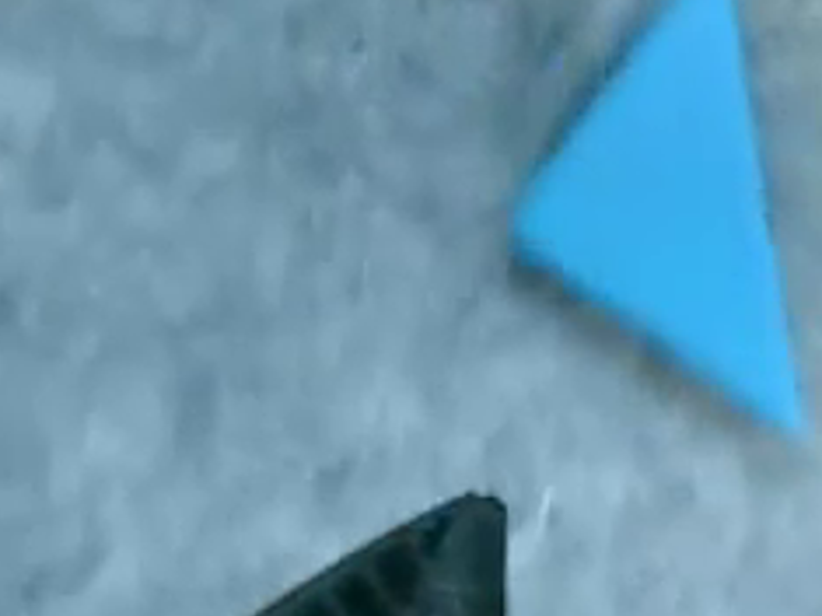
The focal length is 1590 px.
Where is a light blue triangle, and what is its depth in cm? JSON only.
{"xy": [673, 194], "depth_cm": 16.6}
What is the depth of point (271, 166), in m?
0.17
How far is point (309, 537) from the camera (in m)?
0.17
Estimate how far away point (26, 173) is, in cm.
17.3
